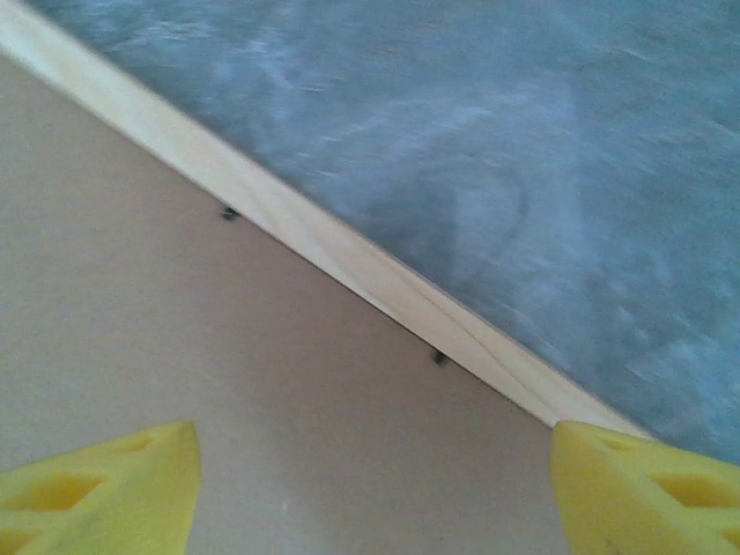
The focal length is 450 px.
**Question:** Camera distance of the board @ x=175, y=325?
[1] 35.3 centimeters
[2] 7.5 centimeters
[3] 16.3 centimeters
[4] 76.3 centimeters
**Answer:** [3] 16.3 centimeters

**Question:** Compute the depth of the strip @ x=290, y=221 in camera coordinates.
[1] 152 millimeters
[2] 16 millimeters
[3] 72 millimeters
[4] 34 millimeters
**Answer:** [1] 152 millimeters

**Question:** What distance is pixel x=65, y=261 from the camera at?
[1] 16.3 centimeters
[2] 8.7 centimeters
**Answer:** [1] 16.3 centimeters

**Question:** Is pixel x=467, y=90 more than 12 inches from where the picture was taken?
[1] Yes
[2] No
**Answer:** [2] No

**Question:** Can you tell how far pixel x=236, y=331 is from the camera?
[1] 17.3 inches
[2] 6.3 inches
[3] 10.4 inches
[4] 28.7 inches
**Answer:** [2] 6.3 inches

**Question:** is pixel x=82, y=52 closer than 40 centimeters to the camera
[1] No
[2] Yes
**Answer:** [2] Yes

